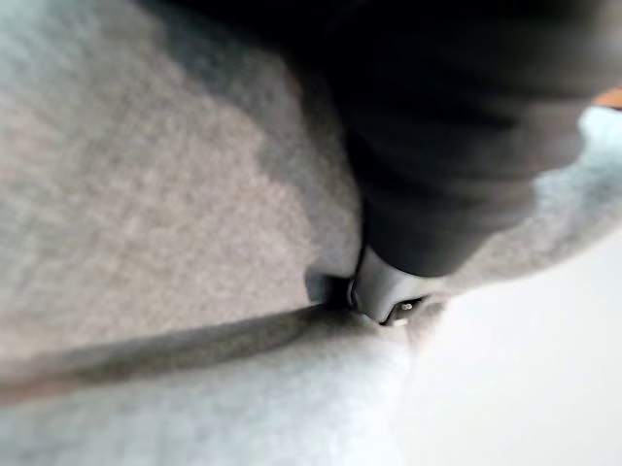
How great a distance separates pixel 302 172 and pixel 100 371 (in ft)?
0.21

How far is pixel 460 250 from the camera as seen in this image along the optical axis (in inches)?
2.73

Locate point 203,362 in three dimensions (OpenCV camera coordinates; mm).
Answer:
(-29, 30, 72)

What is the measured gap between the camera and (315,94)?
0.216 feet

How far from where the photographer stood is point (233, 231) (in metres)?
0.07

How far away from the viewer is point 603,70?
4.2cm

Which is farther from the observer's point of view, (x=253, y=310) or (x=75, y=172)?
(x=253, y=310)

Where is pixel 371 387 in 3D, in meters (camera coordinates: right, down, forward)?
(0.015, 0.042, 0.084)

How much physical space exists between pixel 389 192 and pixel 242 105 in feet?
0.12

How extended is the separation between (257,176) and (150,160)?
21 mm

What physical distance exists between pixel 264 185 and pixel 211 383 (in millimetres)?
48

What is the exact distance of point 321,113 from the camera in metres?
0.07

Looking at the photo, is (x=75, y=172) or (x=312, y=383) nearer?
(x=75, y=172)

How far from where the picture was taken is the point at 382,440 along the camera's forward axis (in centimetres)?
7.8

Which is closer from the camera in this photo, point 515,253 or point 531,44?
point 531,44

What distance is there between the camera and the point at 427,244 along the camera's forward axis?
68 millimetres

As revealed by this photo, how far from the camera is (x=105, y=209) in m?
0.06

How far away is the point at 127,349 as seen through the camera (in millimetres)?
65

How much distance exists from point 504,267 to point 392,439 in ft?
0.19

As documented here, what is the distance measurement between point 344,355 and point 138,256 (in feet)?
0.19

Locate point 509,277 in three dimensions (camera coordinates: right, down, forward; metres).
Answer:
(0.054, 0.010, 0.083)
